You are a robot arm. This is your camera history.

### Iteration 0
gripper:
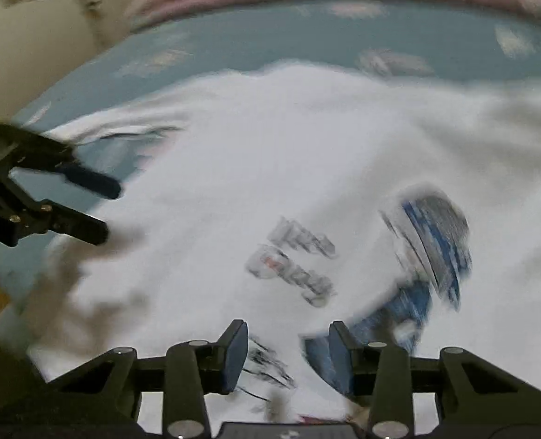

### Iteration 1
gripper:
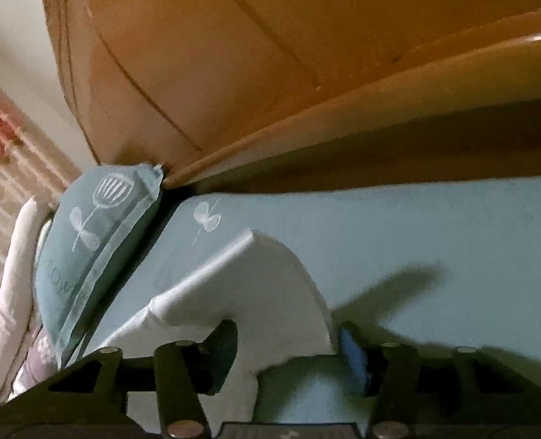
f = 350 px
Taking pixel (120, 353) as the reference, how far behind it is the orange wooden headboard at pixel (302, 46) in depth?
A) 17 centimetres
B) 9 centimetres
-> B)
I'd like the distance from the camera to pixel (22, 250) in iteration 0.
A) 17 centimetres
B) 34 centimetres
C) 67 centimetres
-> B)
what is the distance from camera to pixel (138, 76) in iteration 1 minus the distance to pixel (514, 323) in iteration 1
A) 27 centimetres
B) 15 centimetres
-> A)
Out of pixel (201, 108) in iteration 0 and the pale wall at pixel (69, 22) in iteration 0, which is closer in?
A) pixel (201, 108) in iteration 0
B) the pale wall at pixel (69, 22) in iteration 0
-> A)
